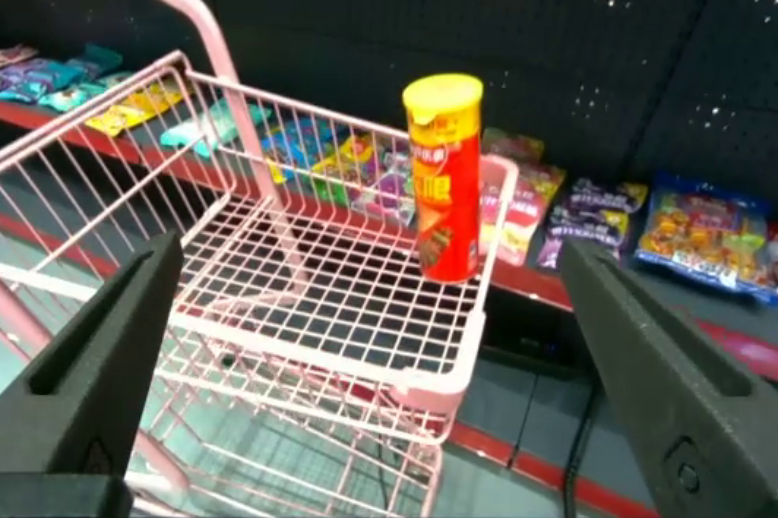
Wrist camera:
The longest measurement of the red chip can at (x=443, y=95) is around 214 mm.
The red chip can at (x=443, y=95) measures 63 mm across.
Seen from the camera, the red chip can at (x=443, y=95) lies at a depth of 424 mm.
